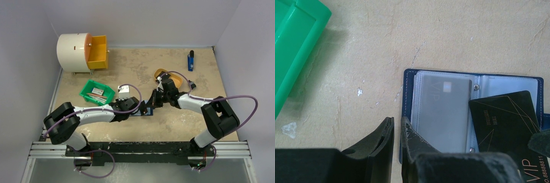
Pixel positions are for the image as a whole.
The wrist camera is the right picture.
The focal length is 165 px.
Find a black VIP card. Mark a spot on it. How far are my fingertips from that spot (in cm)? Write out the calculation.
Where the fingertips would meet: pixel (397, 120), depth ≈ 14.8 cm
Black VIP card: pixel (509, 122), depth ≈ 14.5 cm
Ahead = object depth − fingertip depth = 14.5 − 14.8 = -0.3 cm
Right of the fingertips ≈ 10.0 cm
Down from the fingertips ≈ 0.1 cm
Straight-line distance = √(ahead² + right² + down²) = √((-0.3)² + 10.0² + 0.1²) = 10.0 cm
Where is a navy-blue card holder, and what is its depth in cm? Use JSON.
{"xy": [408, 91], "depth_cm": 17.9}
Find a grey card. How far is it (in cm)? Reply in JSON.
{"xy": [442, 109], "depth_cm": 17.2}
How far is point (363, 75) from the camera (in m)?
0.180
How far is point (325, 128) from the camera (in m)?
0.177
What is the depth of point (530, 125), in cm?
13.6
